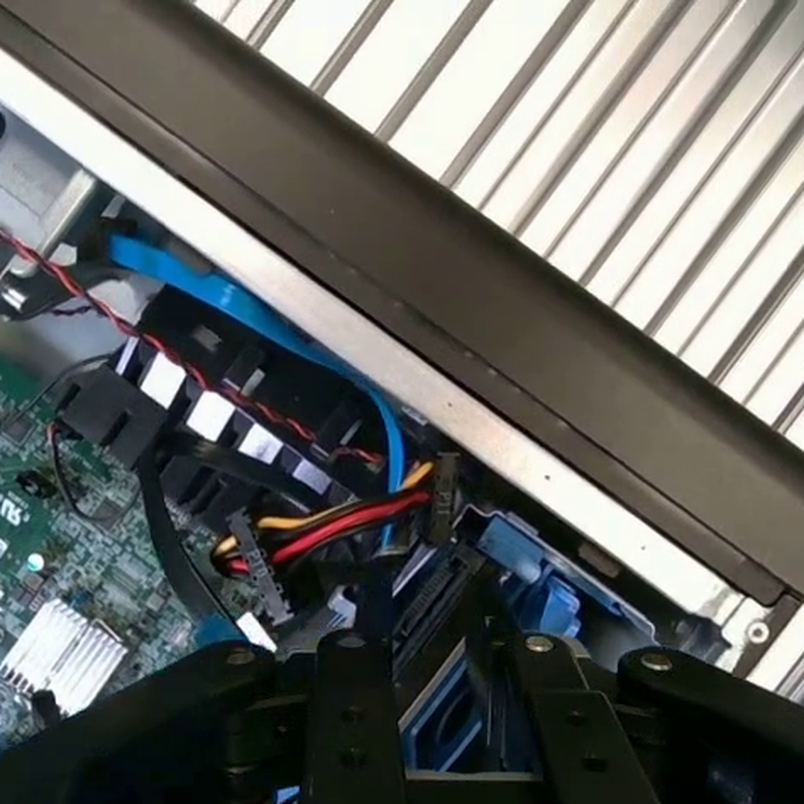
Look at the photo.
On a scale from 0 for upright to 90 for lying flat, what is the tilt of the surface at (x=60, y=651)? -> 88 degrees
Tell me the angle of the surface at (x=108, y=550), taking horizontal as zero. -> 1 degree
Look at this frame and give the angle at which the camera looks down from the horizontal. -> 89 degrees
